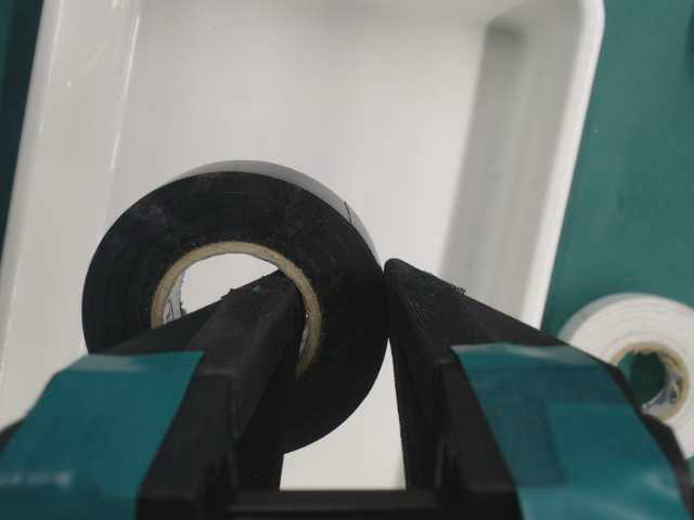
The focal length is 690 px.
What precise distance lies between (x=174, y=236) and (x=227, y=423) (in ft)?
0.204

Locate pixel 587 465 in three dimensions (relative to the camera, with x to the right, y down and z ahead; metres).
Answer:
(0.026, 0.022, 0.072)

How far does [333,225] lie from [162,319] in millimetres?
41

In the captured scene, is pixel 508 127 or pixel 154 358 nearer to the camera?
pixel 154 358

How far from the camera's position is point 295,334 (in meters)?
0.143

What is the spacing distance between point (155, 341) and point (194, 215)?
4.0 centimetres

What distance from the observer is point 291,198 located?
0.139 metres

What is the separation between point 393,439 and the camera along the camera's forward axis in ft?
1.069

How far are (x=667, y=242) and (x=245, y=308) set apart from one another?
10.03 inches

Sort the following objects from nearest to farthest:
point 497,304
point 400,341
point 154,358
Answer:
point 154,358 < point 400,341 < point 497,304

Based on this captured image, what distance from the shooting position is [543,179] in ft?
0.925

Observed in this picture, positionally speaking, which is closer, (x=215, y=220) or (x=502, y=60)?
(x=215, y=220)

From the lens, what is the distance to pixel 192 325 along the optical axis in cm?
11.3

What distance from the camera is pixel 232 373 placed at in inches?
3.70

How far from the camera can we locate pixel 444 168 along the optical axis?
31.8 cm

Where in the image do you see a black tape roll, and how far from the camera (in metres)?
[241,208], 0.139 metres

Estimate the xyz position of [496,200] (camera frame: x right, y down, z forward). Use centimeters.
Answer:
(7.2, -2.4, 31.4)

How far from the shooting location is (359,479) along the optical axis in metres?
0.328
